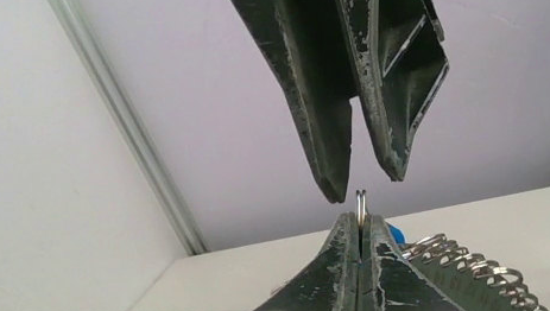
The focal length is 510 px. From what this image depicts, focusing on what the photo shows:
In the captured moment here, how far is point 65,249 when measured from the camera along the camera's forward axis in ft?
2.696

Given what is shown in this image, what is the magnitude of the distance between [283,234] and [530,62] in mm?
529

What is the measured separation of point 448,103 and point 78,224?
600 millimetres

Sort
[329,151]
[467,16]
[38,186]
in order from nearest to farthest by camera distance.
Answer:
[329,151] → [467,16] → [38,186]

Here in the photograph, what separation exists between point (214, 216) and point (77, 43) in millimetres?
379

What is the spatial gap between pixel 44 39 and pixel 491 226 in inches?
29.15

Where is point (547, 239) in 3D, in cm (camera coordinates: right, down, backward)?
(33.3, 10.3, -57.9)

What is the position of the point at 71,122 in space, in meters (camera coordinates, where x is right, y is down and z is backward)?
(-0.317, -0.051, -0.890)

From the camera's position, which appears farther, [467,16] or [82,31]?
[82,31]

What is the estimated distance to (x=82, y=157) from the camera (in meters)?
0.891

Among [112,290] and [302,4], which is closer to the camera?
[302,4]

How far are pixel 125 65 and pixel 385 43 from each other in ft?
2.686

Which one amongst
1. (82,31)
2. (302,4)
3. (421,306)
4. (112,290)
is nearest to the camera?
(421,306)

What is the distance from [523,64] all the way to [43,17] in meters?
0.750

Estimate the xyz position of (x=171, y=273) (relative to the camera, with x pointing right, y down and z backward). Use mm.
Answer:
(-179, 212, -958)

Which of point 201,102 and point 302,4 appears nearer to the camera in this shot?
point 302,4

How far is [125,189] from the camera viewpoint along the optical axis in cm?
95.1

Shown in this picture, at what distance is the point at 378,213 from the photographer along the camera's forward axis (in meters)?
0.873

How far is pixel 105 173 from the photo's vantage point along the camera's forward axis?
91.9cm

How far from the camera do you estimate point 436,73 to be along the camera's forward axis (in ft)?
0.678

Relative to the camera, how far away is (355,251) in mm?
111

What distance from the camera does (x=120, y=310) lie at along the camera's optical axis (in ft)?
2.880

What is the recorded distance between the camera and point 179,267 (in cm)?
97.1
